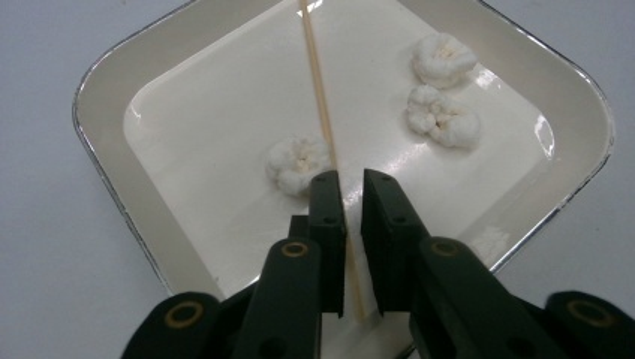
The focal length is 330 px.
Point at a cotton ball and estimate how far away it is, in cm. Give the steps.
Position in the image: (297, 163)
Edges: (276, 182), (321, 140)
Apparent span = sqrt((321 - 276)**2 + (182 - 140)**2) = 62 px
True span ~ 2.2 cm
Distance from the camera = focal length * true span / apparent span = 330 * 2.2 / 62 = 11.7 cm
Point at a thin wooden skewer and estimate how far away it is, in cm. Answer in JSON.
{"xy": [319, 90], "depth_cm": 13.6}
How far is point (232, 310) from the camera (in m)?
0.061
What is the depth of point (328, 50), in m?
0.144
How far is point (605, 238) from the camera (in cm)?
10.9
